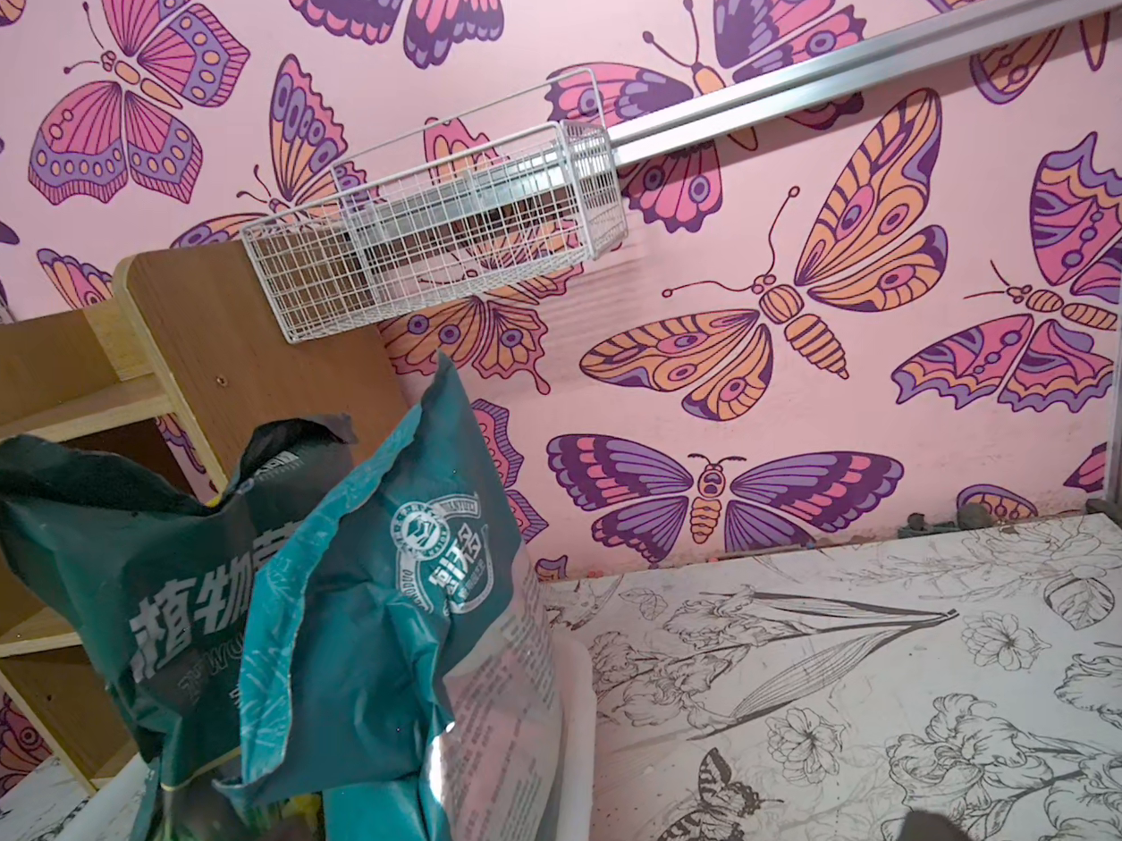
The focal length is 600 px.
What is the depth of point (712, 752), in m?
0.45
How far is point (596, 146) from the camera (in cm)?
51.8
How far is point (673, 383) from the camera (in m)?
0.64
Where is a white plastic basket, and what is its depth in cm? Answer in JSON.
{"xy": [496, 215], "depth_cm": 57.6}
